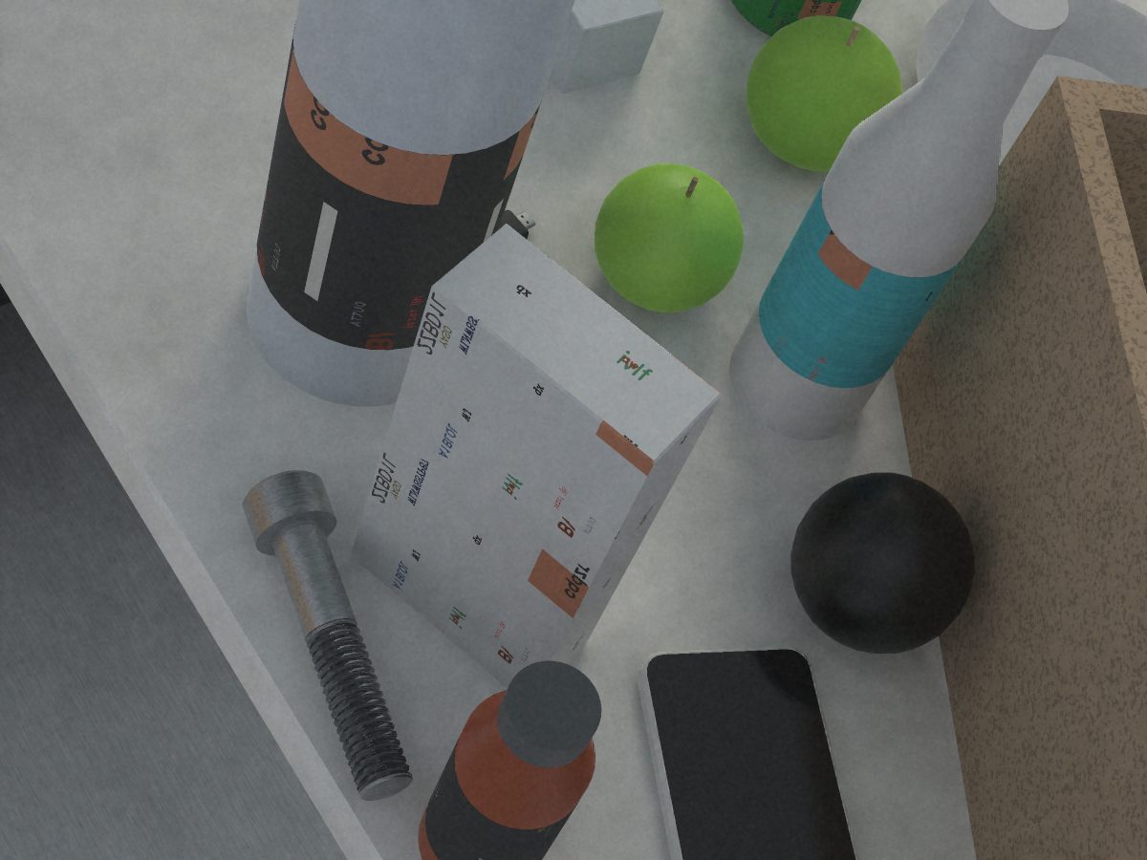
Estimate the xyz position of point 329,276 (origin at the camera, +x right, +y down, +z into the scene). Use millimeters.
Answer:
(-89, -56, 715)

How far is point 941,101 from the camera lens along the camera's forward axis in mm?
681

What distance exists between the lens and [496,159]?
2.202ft

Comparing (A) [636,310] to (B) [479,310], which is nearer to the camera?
(B) [479,310]

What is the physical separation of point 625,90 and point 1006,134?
0.189m

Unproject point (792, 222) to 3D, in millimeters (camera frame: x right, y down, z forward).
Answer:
(99, -94, 888)

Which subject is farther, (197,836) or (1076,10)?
(197,836)

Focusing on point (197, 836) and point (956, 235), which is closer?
point (956, 235)

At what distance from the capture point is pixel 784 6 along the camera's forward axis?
928mm

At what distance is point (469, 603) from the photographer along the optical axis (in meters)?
0.707

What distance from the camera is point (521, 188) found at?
0.860 metres

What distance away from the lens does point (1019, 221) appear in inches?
29.41

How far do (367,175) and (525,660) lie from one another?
0.596 ft

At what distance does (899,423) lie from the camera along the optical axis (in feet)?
2.757

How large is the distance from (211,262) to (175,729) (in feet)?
2.538

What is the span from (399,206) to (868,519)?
0.682ft

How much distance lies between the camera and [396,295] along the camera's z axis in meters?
0.719
